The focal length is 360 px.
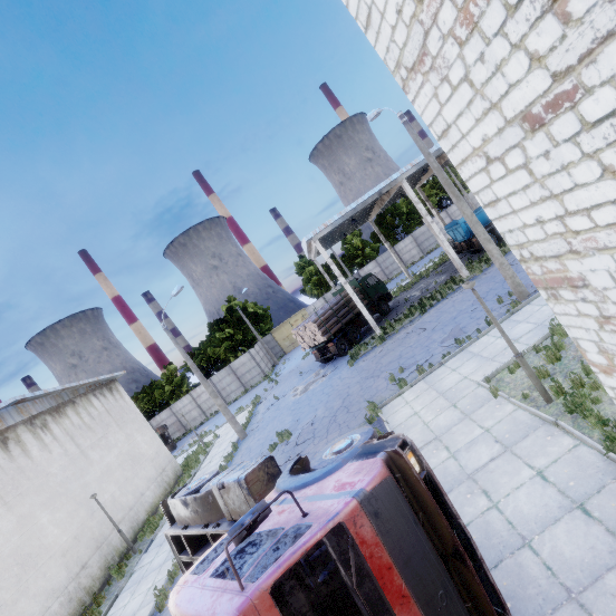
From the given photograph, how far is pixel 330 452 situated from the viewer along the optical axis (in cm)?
610

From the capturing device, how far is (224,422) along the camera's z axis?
33.1m

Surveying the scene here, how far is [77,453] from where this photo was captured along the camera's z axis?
737 inches

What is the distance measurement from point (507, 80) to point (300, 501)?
547 cm

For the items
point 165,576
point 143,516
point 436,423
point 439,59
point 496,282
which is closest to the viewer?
point 439,59

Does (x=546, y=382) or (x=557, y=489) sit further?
(x=546, y=382)

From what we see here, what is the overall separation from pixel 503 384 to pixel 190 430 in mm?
38362

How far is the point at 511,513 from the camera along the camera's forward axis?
20.3 feet

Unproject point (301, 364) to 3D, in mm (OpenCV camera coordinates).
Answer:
(-484, 5372, 34480)

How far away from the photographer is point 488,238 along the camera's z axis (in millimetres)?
13785

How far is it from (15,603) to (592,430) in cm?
1822

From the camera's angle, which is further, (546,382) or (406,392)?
(406,392)

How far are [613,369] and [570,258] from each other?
2.05m

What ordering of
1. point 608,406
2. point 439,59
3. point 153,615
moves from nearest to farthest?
point 439,59, point 608,406, point 153,615

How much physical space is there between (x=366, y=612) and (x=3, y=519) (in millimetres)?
16486

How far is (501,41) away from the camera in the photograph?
3.42 metres

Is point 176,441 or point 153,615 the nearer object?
point 153,615

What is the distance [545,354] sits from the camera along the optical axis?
30.0 feet

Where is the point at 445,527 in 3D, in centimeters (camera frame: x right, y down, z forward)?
(172, 271, 442)

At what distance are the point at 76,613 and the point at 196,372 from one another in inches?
457

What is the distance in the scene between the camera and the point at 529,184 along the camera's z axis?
430 cm

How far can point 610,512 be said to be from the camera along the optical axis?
5140mm

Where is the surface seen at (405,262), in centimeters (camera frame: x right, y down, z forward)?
(1383, -638, 4937)
